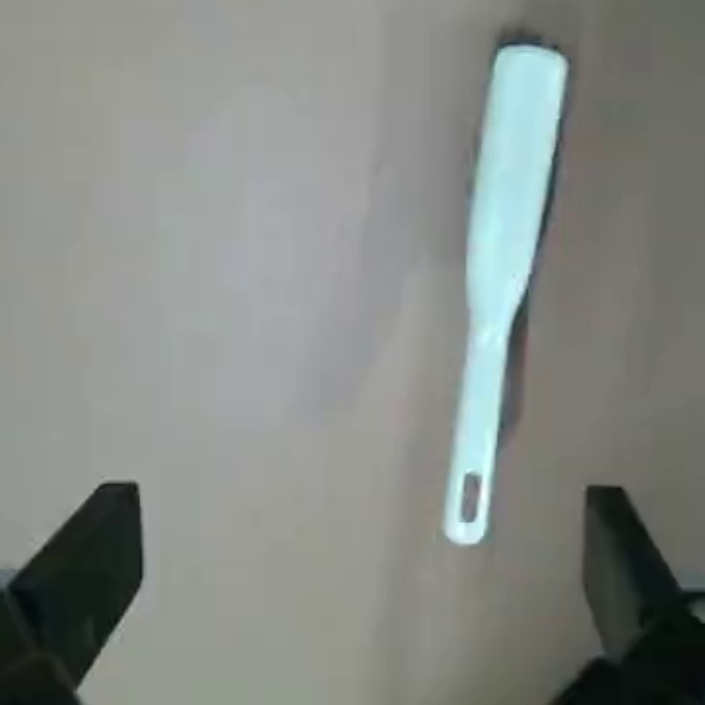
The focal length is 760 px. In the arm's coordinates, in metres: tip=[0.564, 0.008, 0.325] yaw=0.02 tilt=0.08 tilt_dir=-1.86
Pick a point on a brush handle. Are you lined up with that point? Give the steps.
Brush handle: pixel (478, 412)
Where the gripper would land: (415, 229)
Offset right in the picture ~ 0.037 m
Offset up in the picture ~ -0.093 m
Picture right, in the arm's axes = (cos(yaw), sin(yaw)) = (cos(0.02), sin(0.02)) = (1.000, 0.020)
Picture up, in the arm's axes = (-sin(yaw), cos(yaw)) = (-0.020, 1.000)
Move = offset right * picture right + offset up * picture up = 0.037 * (1.000, 0.020) + (-0.093) * (-0.020, 1.000) = (0.039, -0.092) m
New position = tip + move = (0.564, 0.008) + (0.039, -0.092) = (0.603, -0.084) m
Distance to move = sqrt(0.039**2 + (-0.092)**2) = 0.100 m
Lined up (within 0.02 m)? 0.100 >= 0.02, so no
